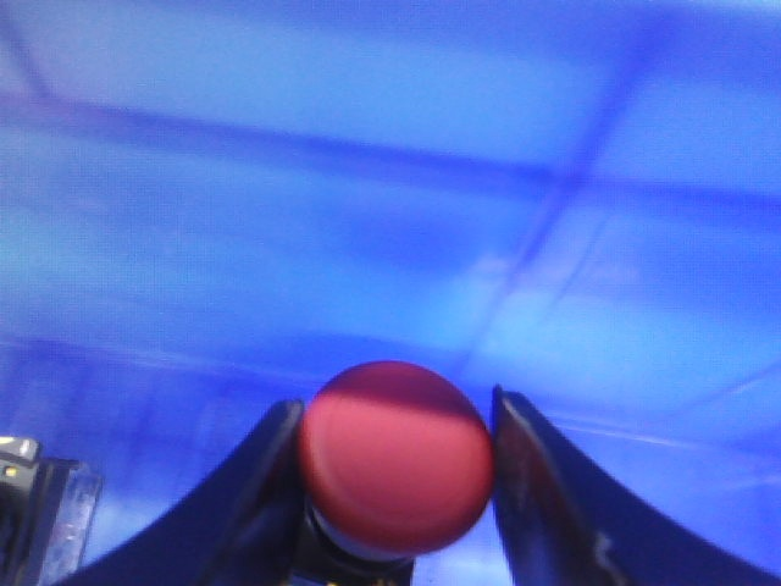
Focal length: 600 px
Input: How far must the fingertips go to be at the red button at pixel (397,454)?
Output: About 18 millimetres straight-line.
